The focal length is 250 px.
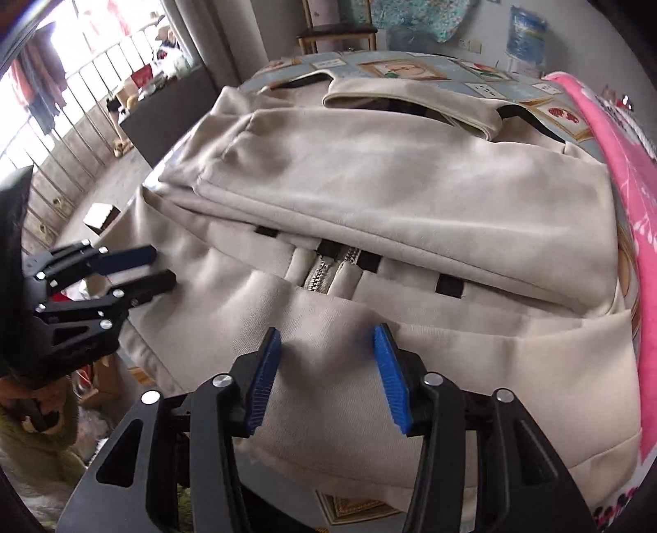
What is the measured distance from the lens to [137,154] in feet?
4.639

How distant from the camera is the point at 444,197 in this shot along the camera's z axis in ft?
0.532

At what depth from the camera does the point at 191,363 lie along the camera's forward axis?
14.0 centimetres

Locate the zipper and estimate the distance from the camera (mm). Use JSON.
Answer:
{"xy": [324, 270], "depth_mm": 160}

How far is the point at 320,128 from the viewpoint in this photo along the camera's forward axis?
0.221 meters

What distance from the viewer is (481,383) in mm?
108

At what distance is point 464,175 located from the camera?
16.9 centimetres

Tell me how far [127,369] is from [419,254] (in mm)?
250

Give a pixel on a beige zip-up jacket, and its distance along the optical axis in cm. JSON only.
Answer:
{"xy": [410, 184], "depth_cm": 17.2}

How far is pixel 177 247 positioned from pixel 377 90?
24.7 centimetres

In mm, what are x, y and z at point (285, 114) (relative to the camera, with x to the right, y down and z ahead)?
(-43, -167, 230)

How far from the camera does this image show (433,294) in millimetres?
141

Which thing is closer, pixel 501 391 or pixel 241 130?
pixel 501 391

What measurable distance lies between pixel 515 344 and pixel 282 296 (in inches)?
5.67

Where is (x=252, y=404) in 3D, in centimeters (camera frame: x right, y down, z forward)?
(-2.4, 4.4, 7.3)

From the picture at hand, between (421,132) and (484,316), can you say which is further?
(421,132)

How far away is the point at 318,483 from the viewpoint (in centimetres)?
10.4

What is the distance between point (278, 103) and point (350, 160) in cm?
14.9

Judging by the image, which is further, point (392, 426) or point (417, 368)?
point (392, 426)
